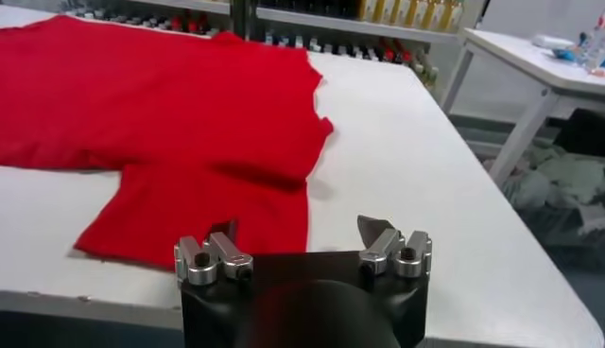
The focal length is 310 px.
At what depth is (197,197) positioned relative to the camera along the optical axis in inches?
10.64

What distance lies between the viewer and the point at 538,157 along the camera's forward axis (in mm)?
1210

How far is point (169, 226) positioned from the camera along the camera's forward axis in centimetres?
24.3

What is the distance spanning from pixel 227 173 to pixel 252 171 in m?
0.025

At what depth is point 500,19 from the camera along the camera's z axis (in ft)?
5.882

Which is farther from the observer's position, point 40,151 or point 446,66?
point 446,66

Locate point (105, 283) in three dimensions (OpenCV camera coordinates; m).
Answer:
(-0.132, 0.071, 0.202)

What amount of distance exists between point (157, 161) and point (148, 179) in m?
0.026

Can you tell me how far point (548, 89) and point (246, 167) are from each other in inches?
34.23

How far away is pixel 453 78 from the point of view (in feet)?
4.188

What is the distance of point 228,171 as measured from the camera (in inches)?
11.83

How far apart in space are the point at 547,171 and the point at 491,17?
1.099 metres

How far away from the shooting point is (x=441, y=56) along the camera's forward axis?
1.410m

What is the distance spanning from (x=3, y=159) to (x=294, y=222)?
0.887 feet

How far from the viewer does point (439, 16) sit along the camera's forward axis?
1.301 metres

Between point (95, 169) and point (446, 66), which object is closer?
point (95, 169)

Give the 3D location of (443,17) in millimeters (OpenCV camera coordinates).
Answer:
(585, -669, 1303)

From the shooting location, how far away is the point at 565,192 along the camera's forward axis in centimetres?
113.6

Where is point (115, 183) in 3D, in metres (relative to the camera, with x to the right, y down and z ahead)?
(-0.172, 0.008, 0.278)

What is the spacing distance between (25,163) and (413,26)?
1412mm
